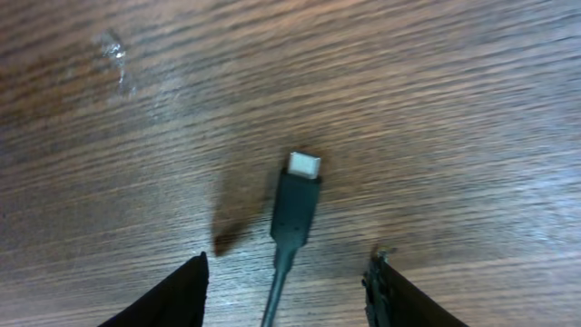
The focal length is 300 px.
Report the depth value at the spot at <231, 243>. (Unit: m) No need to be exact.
~0.10 metres
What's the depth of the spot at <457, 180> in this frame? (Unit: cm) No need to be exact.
~8 centimetres
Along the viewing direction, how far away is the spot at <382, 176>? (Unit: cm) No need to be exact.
~8 centimetres
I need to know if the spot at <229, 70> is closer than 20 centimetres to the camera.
yes
